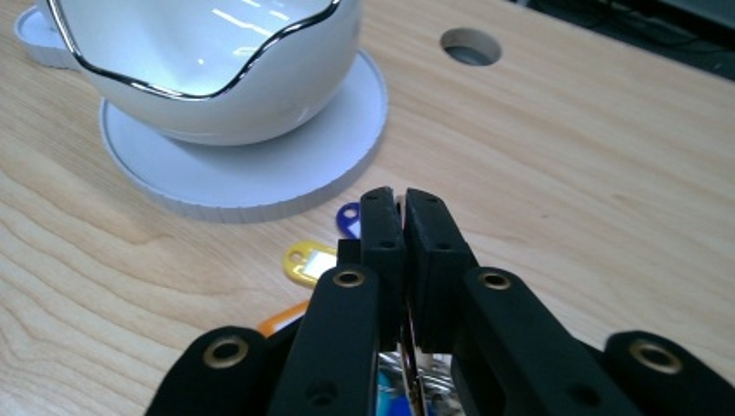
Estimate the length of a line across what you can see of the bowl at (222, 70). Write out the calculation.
True size ≈ 10.9 cm
Opposite edges: (84, 72), (345, 72)
Size in the image = 345 − 84 = 261 px
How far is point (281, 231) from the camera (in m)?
0.197
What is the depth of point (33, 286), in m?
0.172
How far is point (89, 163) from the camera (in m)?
0.210
